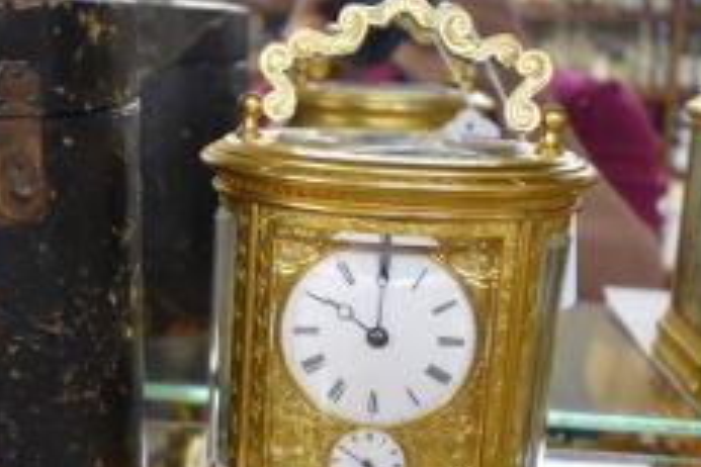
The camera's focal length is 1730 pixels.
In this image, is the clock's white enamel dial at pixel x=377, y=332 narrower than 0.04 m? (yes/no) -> No
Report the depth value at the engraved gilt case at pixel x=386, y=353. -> 0.478 m
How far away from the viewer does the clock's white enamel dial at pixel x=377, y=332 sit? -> 0.476 m
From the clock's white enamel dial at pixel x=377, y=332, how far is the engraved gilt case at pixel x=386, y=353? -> 0.007 m
